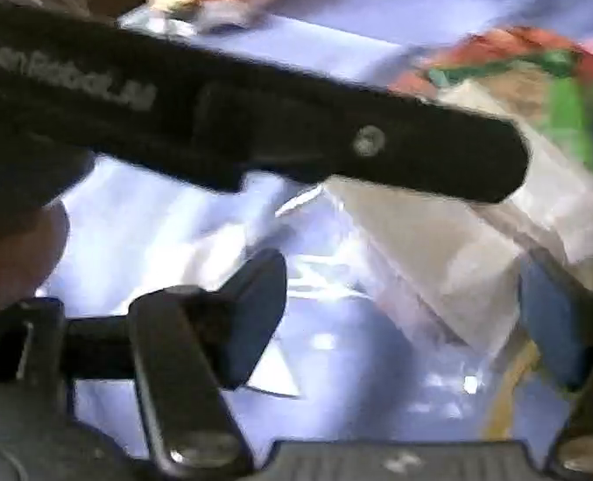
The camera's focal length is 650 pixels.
<question>What's the front-to-back distance from the spot at pixel column 187, row 126 to the spot at pixel column 472, row 427, relative to the camera? Reply in plain English.</question>
<answer>By about 7.6cm.</answer>
<question>Distance of the spot at pixel column 380, row 388 relative to the spot at pixel column 472, row 427? Reply in plain English.</question>
<answer>It's about 3.4cm.</answer>
<question>Find the distance between the spot at pixel column 380, row 388 and the camera. Reply in plain English.</question>
<answer>About 20.5cm from the camera.</answer>
<question>How much distance separates the camera from the spot at pixel column 319, row 25? Reply in plain English.</question>
<answer>The spot at pixel column 319, row 25 sits about 46.8cm away.</answer>
<question>How far off is the spot at pixel column 267, row 410 from whoever took this picture? Reply in plain English.</question>
<answer>About 21.3cm.</answer>
